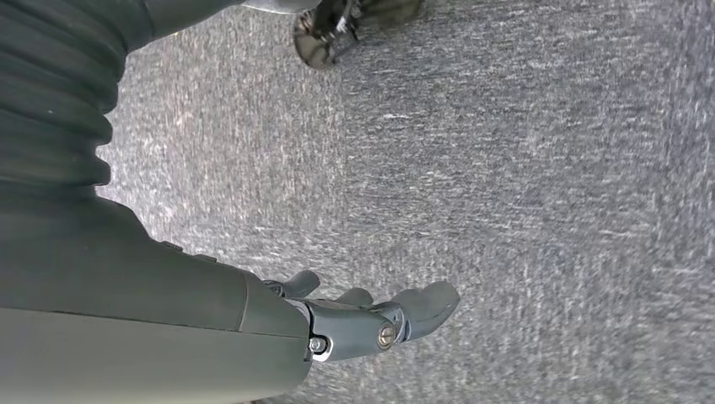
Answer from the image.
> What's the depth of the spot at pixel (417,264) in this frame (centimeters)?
Around 24.6 centimeters.
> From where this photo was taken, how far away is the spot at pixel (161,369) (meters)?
I'd say 0.068 meters.
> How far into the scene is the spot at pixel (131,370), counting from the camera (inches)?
The spot at pixel (131,370) sits about 2.6 inches away.
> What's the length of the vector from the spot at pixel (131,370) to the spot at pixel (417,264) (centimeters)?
roughly 19.8 centimeters
